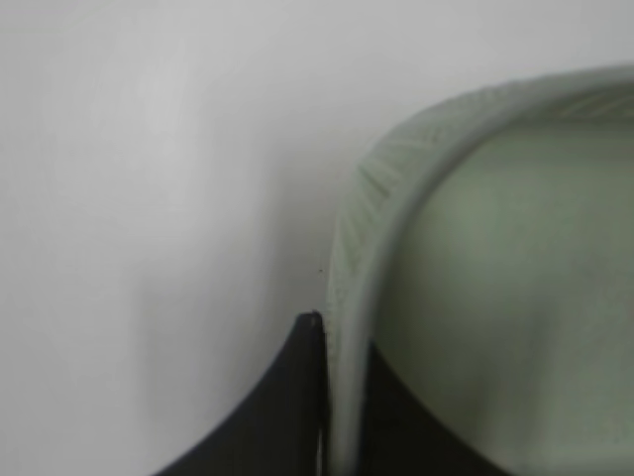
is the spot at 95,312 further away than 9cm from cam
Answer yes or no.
yes
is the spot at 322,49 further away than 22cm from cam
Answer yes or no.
no
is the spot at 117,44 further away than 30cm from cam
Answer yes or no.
no
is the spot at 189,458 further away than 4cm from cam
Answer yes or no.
yes
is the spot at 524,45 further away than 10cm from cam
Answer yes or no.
yes
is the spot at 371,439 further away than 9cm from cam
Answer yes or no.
no
